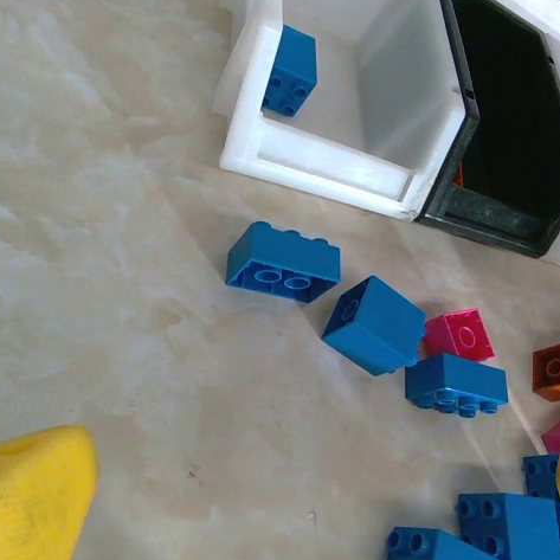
When adding a border on one side to centre the blue bricks, which side gets the border, right or left?
=> right
If the arm picks up the blue bricks and sets it down on the pink brick seen at (459, 335), is its sideways motion in the image leftward?
=> no
If a scanner read this picture from top to bottom, which of the blue brick seen at (290, 70) or the blue bricks would get scanned last?
=> the blue bricks
If a bug swapped left and right in a detector, which object would it wrongly call the left one, the blue brick seen at (290, 70) or the pink brick seen at (459, 335)?
=> the pink brick
